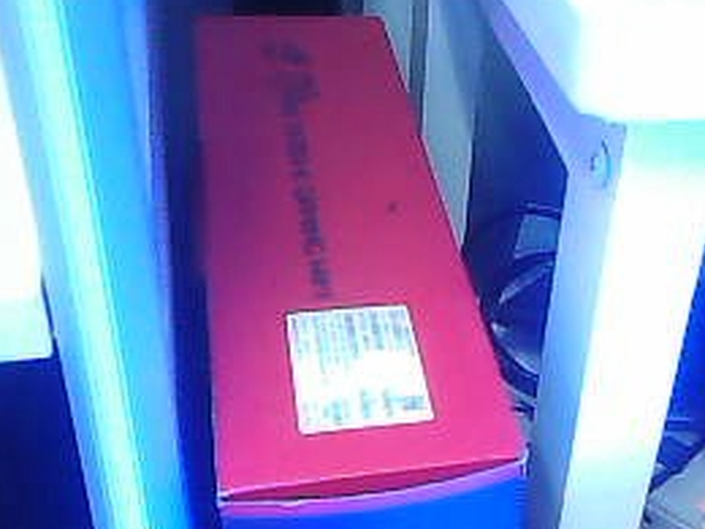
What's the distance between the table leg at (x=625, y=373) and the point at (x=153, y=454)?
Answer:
About 18.1 cm.
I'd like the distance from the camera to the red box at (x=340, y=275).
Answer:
About 51.9 cm.
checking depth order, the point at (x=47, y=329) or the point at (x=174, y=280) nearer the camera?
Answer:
The point at (x=47, y=329).
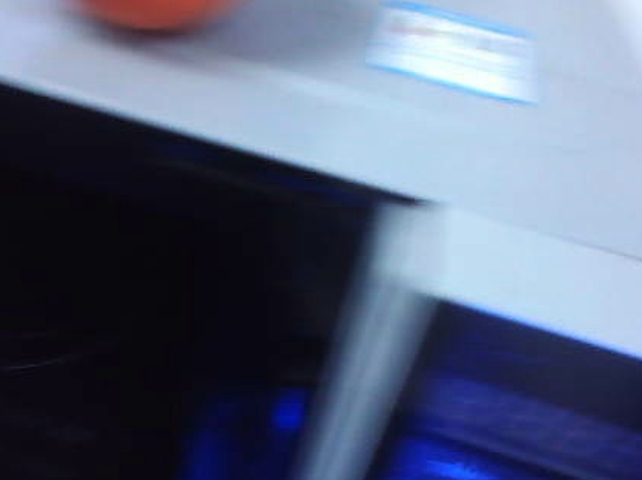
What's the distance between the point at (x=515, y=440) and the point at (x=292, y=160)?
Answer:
About 7.8 cm.
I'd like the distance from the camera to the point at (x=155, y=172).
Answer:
About 17.0 cm.
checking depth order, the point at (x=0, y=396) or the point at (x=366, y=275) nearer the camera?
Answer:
The point at (x=366, y=275).
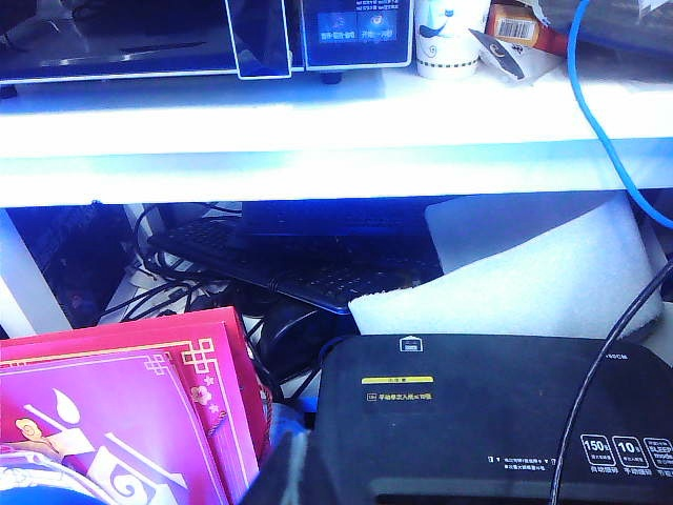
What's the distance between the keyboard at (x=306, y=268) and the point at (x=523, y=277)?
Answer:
About 31.3 cm.
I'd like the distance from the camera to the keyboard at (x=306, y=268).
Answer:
About 68.8 cm.
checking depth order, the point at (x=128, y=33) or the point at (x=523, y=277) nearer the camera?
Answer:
The point at (x=128, y=33).
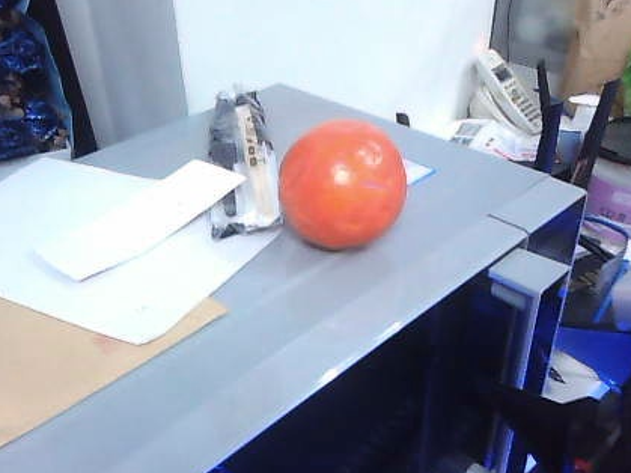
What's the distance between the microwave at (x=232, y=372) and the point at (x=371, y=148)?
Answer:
About 14.7 cm.
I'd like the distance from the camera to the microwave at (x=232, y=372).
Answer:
About 33.8 cm.
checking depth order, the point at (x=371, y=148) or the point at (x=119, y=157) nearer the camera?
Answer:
The point at (x=371, y=148).
